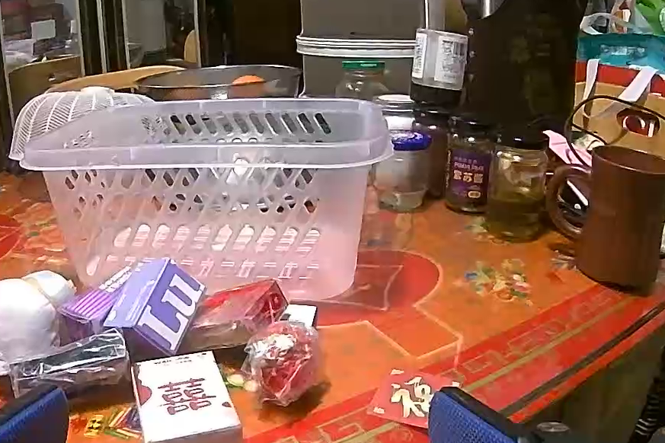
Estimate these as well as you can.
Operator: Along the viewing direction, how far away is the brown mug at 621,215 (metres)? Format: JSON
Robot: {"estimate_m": 0.411}
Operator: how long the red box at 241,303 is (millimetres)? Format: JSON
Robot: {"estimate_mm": 69}
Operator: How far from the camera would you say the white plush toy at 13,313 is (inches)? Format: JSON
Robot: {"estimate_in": 13.9}
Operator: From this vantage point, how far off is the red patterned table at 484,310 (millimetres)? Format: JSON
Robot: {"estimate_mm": 421}
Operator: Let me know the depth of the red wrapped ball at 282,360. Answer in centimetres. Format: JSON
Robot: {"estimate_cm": 32.0}
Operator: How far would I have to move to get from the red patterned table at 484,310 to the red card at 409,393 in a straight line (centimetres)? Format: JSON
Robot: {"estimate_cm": 12.5}
